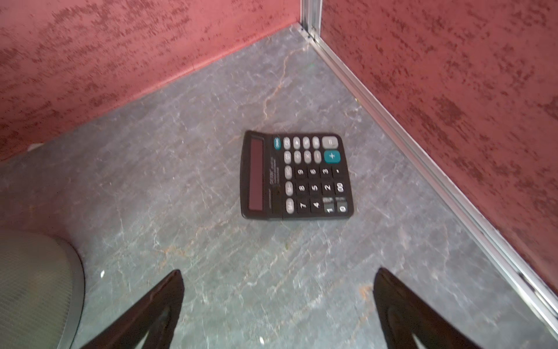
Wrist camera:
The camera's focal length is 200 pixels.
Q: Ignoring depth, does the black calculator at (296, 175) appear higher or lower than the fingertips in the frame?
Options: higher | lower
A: higher
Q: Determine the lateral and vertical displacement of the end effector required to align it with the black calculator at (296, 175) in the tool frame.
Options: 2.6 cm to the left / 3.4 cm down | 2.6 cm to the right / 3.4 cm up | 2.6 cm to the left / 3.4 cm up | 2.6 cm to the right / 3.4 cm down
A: 2.6 cm to the right / 3.4 cm down
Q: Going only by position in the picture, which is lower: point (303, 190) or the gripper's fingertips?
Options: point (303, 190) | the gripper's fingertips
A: the gripper's fingertips
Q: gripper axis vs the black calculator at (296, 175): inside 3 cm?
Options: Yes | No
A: No
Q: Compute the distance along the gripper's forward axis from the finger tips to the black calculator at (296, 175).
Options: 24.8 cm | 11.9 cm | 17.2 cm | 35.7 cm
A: 17.2 cm
